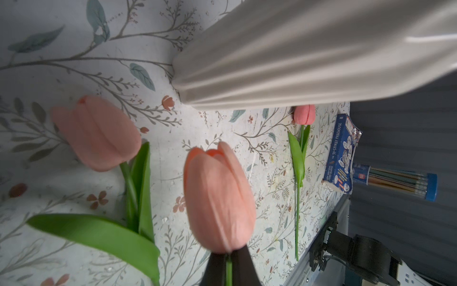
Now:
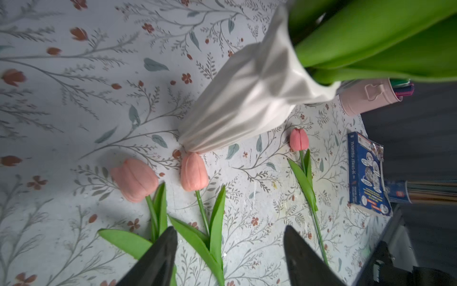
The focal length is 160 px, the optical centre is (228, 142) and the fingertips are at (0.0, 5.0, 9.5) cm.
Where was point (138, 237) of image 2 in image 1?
[107, 222]
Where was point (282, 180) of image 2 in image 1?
[279, 154]
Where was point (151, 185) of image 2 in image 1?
[130, 147]
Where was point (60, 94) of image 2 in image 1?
out of view
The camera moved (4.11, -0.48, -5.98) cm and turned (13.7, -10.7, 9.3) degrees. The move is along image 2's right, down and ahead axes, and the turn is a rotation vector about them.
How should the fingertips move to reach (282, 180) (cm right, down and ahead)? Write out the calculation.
Match in image 1: (279, 154)
Lens distortion: small
Corrected for the turn = (279, 154) rotated by (-13.7, 10.7, -9.3) degrees = (322, 184)
Disparity in x = 322 − 282 = 40 px
Pixels from centre = 322 − 228 = 94 px
Depth = (focal length × move right − pixels from centre × move ahead) / disparity = (160 × 4.11 − 94 × (-5.98)) / 40 = (657.6 − (-562.12)) / 40 = 1219.72 / 40 = 30.5 cm
Right of the camera ≈ 10.3 cm
Down from the camera ≈ 6.7 cm
Offset = (right, down, depth) − fingertips = (10.3, 6.7, 30.5) − (0.0, 5.0, 9.5) = (10.3, 1.7, 21.0) cm
Between the fingers? no
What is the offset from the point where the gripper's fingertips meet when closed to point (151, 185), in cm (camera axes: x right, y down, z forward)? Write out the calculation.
Match in image 1: (130, 147)
Lens distortion: small
Corrected for the turn = (130, 147) rotated by (-13.7, 10.7, -9.3) degrees = (169, 197)
Disparity in x = 169 − 151 = 18 px
Pixels from centre = 169 − 228 = -59 px
Depth = (focal length × move right − pixels from centre × move ahead) / disparity = (160 × 4.11 − (-59) × (-5.98)) / 18 = (657.6 − 352.82) / 18 = 304.78 / 18 = 16.9 cm
Right of the camera ≈ -8.1 cm
Down from the camera ≈ 4.2 cm
Offset = (right, down, depth) − fingertips = (-8.1, 4.2, 16.9) − (0.0, 5.0, 9.5) = (-8.1, -0.8, 7.4) cm
Between the fingers? no
